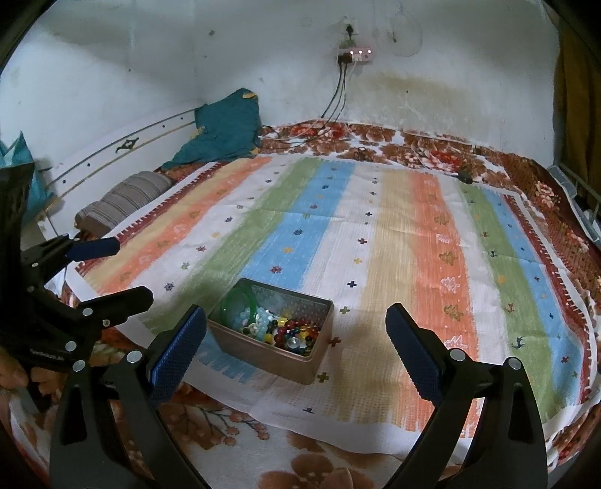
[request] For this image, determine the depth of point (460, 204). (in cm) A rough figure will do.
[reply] 57 cm
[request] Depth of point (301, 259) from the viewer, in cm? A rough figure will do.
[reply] 45 cm
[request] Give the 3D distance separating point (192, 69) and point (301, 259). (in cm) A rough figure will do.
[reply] 146 cm
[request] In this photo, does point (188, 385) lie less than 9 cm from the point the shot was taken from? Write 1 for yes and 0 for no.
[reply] 0
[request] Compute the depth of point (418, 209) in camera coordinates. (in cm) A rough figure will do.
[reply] 55 cm
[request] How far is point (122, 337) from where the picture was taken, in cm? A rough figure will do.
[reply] 23 cm
